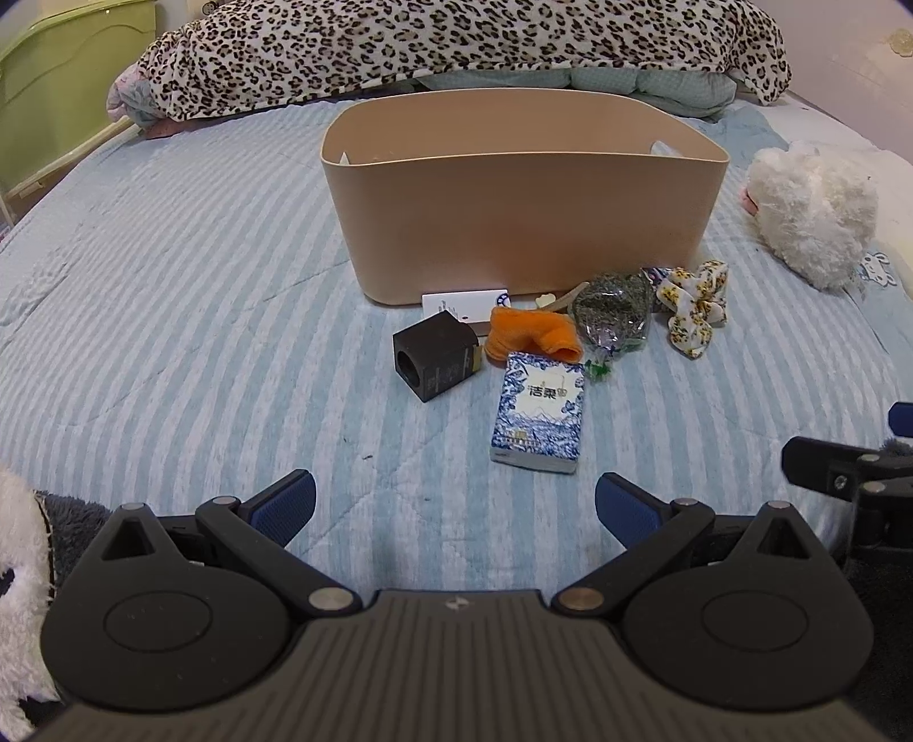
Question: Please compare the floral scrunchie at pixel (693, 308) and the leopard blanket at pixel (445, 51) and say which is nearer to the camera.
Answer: The floral scrunchie.

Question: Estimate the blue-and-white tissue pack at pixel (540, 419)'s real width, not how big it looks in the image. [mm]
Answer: 46 mm.

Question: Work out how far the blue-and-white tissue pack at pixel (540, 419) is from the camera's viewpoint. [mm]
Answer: 219 mm.

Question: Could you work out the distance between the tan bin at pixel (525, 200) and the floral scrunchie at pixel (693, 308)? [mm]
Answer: 135 mm.

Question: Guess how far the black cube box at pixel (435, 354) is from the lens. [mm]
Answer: 236 mm.

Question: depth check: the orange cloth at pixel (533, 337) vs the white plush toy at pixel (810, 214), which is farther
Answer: The white plush toy.

